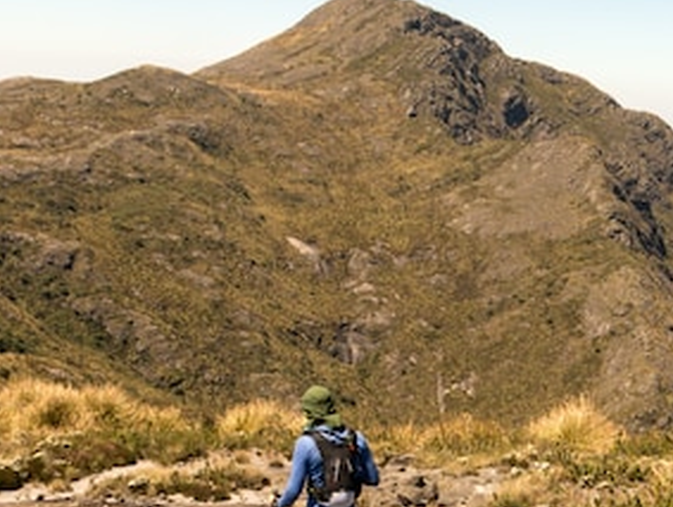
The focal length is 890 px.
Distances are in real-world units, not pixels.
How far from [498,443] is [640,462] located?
382cm

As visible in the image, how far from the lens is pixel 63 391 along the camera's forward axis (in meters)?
21.2

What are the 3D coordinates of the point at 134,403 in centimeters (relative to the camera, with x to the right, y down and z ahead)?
(-507, 378, 2171)

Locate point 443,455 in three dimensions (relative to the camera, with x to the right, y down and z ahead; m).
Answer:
(2.10, 4.05, 17.48)

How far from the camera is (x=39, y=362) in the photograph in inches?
2507

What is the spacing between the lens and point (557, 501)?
13543 mm

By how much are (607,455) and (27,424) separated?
1232 cm

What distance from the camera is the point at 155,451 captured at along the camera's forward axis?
59.6ft

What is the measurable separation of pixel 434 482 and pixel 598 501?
14.7ft

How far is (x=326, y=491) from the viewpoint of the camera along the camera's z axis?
814 cm

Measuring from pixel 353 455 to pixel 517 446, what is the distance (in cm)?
1015

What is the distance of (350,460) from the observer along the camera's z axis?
835 centimetres

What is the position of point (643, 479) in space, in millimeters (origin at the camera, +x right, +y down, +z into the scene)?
(4789, 3574, 13960)

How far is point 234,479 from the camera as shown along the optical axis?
1645cm

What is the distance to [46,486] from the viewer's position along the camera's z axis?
16.2 metres

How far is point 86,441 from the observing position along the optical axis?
18.3m
